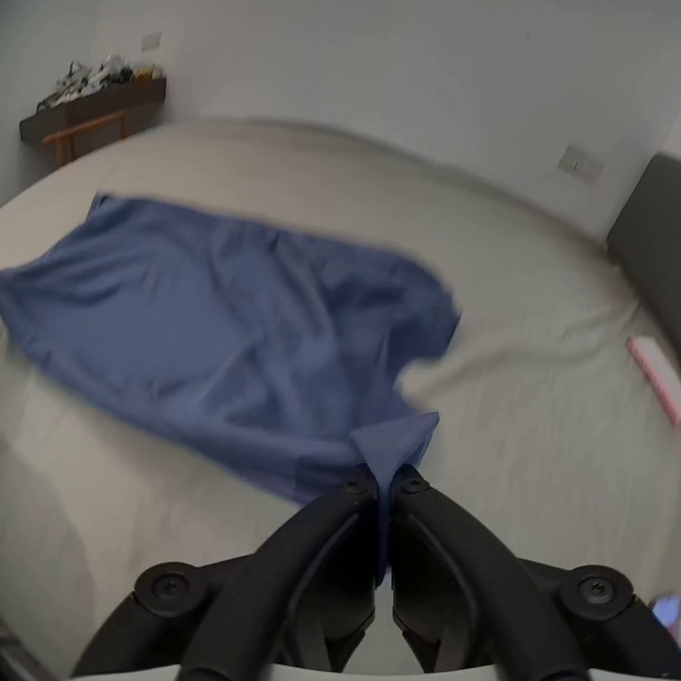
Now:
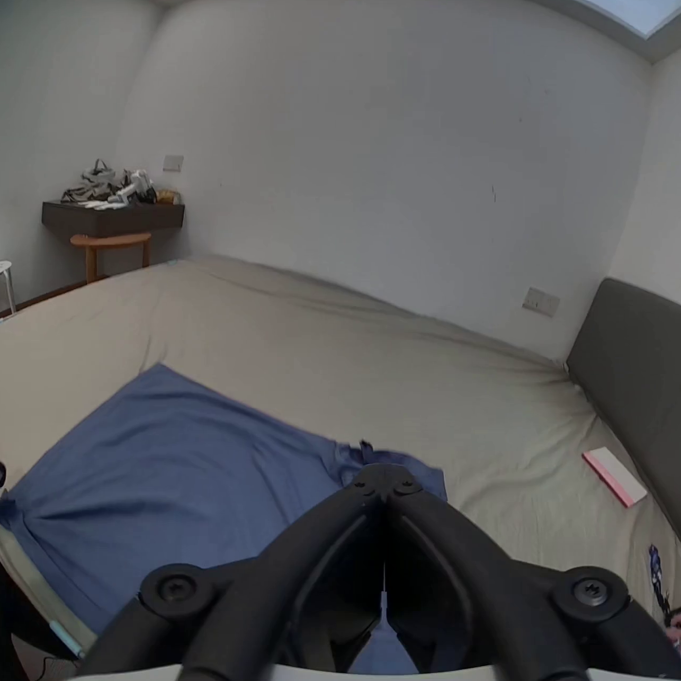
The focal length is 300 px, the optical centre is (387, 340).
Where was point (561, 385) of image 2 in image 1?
[600, 262]
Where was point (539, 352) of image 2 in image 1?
[575, 221]
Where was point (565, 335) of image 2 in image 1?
[607, 210]
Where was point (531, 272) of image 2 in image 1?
[572, 128]
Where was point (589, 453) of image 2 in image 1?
[636, 340]
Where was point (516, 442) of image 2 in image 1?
[546, 305]
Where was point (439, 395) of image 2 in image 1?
[448, 234]
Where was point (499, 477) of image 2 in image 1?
[522, 344]
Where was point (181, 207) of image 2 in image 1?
[162, 80]
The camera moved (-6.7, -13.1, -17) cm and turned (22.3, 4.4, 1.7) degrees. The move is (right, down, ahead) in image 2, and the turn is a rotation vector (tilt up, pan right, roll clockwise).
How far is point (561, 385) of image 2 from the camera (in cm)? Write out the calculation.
In image 1: (600, 262)
Lens distortion: too large to triangulate
Depth ≈ 112.0 cm
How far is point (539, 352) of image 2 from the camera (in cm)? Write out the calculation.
In image 1: (575, 221)
Lens distortion: too large to triangulate
Depth ≈ 139.5 cm
